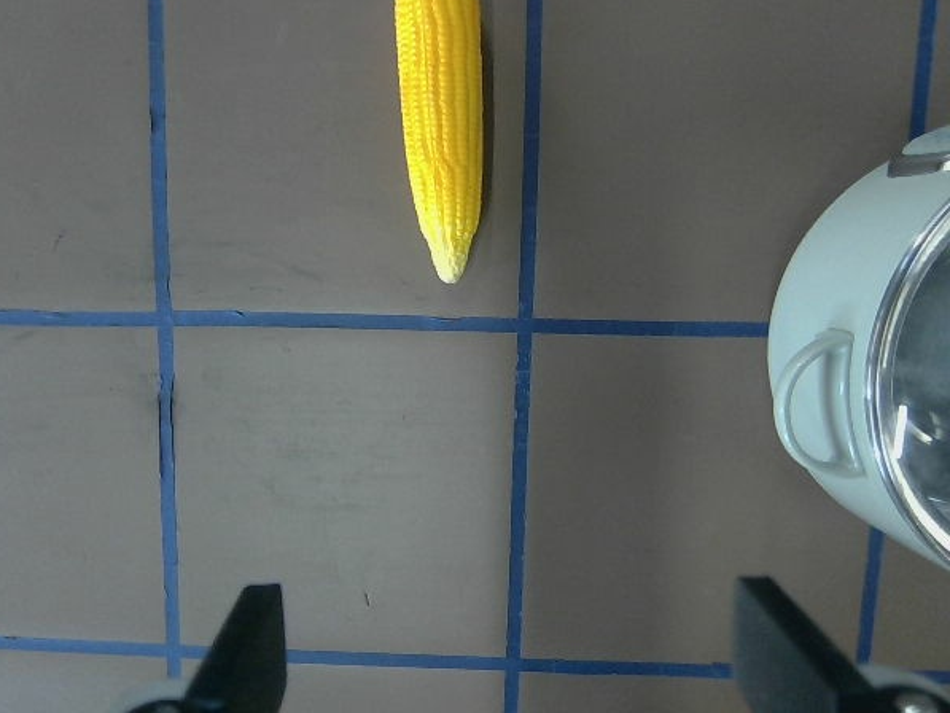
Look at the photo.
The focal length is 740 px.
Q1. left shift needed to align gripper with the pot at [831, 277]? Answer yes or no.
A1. no

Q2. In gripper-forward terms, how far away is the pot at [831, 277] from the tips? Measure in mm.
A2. 240 mm

